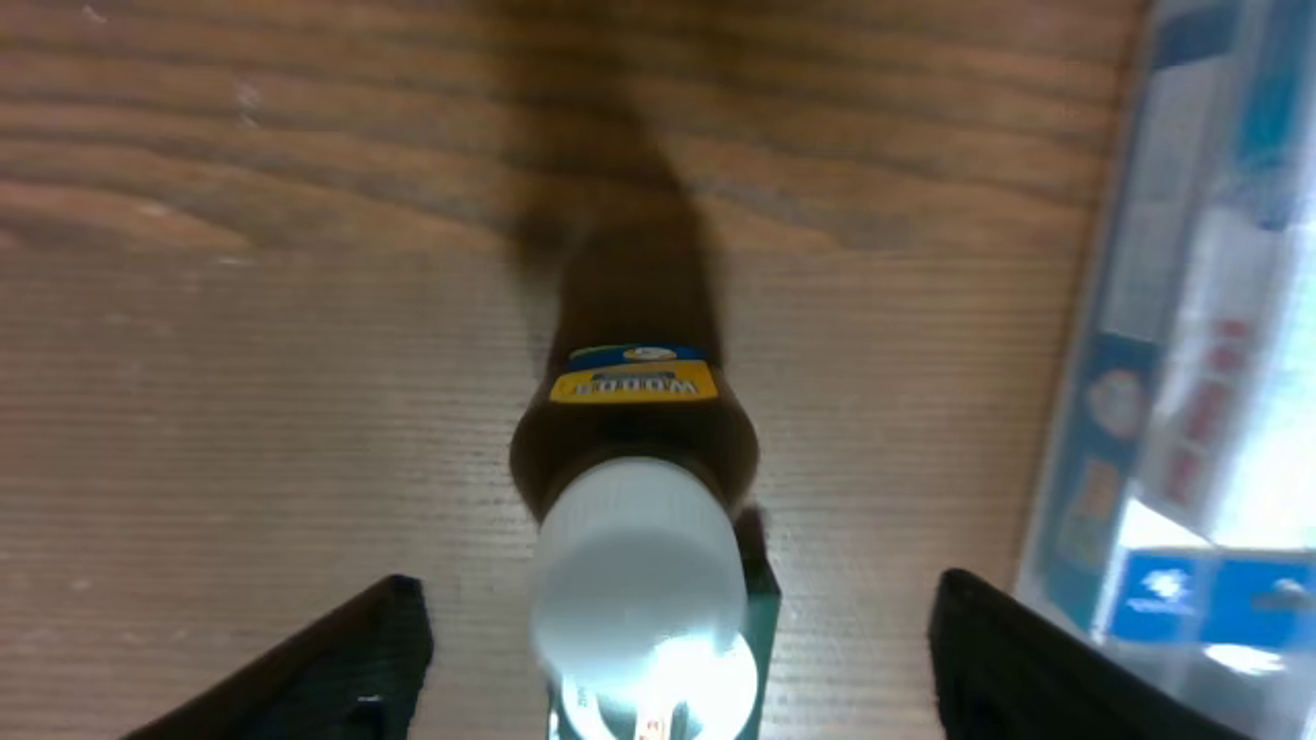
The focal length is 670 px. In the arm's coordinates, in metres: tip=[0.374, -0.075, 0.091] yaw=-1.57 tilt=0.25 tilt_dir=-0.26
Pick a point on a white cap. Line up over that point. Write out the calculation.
White cap: pixel (638, 553)
Where the gripper would land: (656, 607)
Offset right in the image ≈ -0.002 m
Offset up in the image ≈ 0.013 m
Image right, in the arm's axes = (cos(yaw), sin(yaw)) = (cos(-1.57), sin(-1.57)) = (0.001, -1.000)
Image up, in the arm's axes = (-sin(yaw), cos(yaw)) = (1.000, 0.001)
Move = offset right · image right + offset up · image up = -0.002 · (0.001, -1.000) + 0.013 · (1.000, 0.001) = (0.013, 0.002) m
Goal = tip + move = (0.374, -0.075) + (0.013, 0.002) = (0.387, -0.073) m
Distance to move = √(0.013² + 0.002²) = 0.013 m
Lined up before the move (within 0.02 m)? 0.013 < 0.02, so yes
